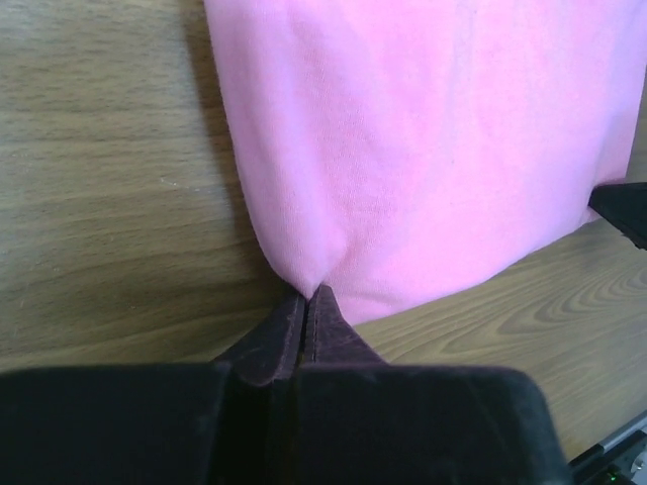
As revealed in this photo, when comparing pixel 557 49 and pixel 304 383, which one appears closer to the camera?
pixel 304 383

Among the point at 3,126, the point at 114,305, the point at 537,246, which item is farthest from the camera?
the point at 537,246

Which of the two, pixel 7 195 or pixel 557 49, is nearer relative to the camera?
pixel 7 195

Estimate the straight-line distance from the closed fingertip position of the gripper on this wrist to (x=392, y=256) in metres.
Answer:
0.03

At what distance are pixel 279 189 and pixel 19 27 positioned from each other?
0.235 ft

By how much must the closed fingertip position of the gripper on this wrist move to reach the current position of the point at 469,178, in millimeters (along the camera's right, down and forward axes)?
(65, -45, 13)

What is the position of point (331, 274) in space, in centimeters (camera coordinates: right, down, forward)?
(0.2, 0.9, 14.1)

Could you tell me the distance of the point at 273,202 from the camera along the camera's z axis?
0.12 metres

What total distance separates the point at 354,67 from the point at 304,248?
5.8cm

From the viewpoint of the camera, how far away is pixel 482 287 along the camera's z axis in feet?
0.69

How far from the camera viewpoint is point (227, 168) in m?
0.12

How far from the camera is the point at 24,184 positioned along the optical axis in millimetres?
99

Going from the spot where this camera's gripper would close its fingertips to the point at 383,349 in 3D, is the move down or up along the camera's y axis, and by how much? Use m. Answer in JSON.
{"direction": "down", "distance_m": 0.031}

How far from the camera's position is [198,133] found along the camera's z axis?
116mm

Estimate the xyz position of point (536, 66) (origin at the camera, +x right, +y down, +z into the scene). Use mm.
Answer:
(88, -76, 163)

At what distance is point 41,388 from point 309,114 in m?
0.10

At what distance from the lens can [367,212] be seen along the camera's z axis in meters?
0.14

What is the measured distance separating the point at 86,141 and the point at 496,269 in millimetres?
170

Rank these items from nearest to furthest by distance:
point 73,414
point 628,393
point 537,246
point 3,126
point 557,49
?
point 73,414
point 3,126
point 557,49
point 537,246
point 628,393

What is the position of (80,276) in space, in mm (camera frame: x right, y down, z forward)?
(-70, 8, 112)

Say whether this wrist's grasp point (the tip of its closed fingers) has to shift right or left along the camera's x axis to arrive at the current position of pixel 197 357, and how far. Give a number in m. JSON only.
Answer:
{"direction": "left", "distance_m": 0.040}

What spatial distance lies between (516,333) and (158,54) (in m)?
0.24

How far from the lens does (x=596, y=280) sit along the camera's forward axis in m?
0.28

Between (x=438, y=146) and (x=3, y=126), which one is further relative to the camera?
(x=438, y=146)

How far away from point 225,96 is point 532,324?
0.23 m

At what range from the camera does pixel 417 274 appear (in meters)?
0.16

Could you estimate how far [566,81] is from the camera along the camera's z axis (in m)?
0.17
